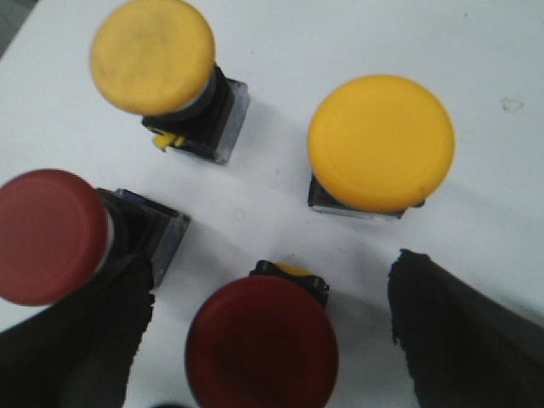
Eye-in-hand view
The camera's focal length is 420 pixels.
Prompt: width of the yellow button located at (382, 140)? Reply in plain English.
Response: 3.8 centimetres

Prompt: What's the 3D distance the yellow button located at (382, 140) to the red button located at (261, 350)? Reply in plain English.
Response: Estimated: 6.2 centimetres.

